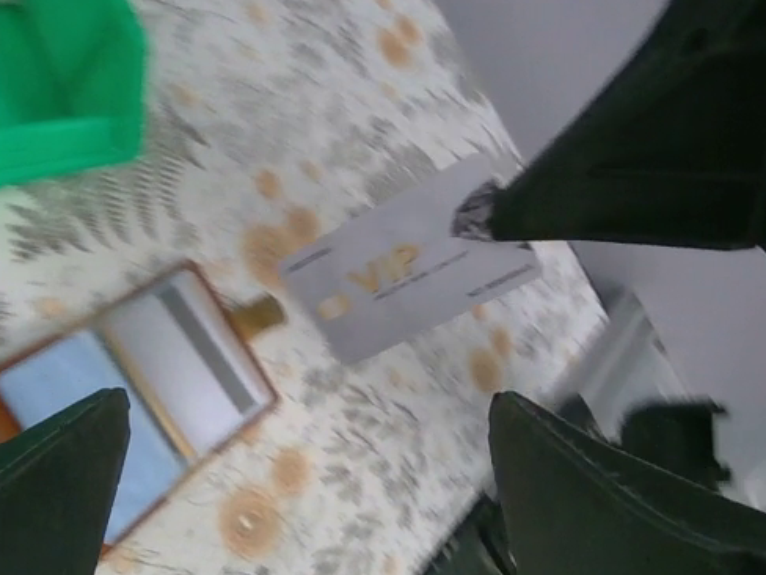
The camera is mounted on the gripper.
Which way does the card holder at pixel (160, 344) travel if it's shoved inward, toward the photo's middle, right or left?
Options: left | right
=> right
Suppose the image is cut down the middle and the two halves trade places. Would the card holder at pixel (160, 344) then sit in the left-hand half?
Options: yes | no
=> no
